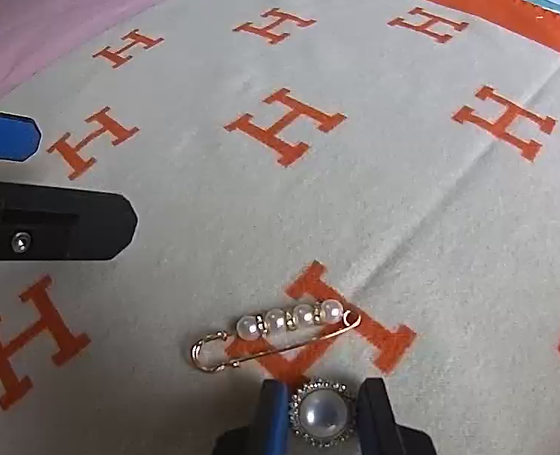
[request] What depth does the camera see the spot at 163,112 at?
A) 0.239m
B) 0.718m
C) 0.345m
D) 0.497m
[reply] A)
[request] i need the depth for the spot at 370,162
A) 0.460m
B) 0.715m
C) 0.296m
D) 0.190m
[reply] D)
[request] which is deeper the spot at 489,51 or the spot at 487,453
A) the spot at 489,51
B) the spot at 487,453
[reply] A)
